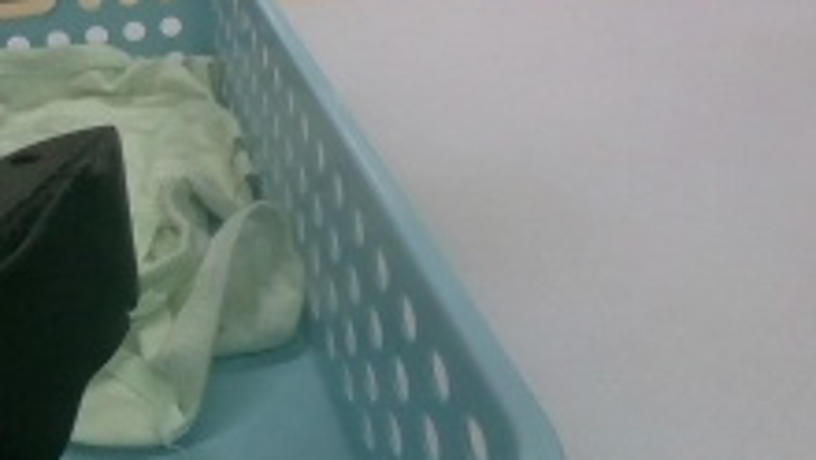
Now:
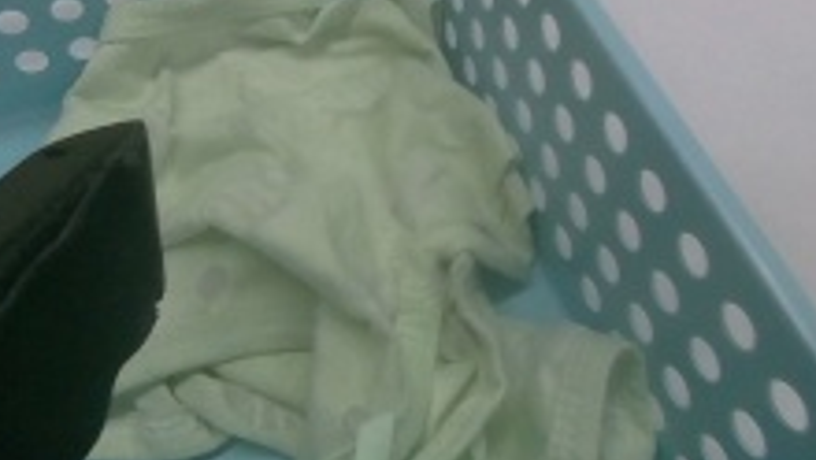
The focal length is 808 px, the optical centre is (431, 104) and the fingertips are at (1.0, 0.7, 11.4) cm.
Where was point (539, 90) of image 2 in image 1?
[268, 116]
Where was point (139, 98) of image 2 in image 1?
out of view
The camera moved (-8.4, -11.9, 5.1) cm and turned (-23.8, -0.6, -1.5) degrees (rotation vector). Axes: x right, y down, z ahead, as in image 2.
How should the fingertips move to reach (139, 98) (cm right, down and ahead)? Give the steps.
Same point in image 1: out of view, so can't triangulate
Estimated depth: about 22.7 cm
Right of the camera = (x - centre x) * depth / focal length = (139 - 431) * 22.7 / 808 = -8.2 cm
Down from the camera = (y - centre y) * depth / focal length = (98 - 104) * 22.7 / 808 = -0.2 cm
From the fingertips = (right, down, depth) - fingertips = (-8.2, -0.2, 22.7) - (1.0, 0.7, 11.4) = (-9.2, -0.9, 11.3) cm
Between the fingers? no
